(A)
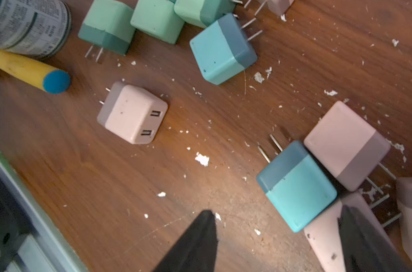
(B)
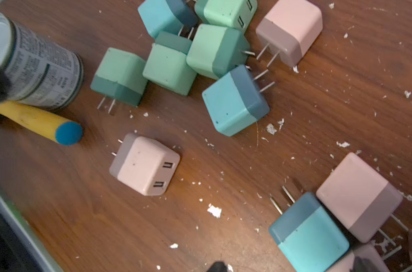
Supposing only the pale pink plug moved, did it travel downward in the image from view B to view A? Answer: no
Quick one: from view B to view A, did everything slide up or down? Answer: up
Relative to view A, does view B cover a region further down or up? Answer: up
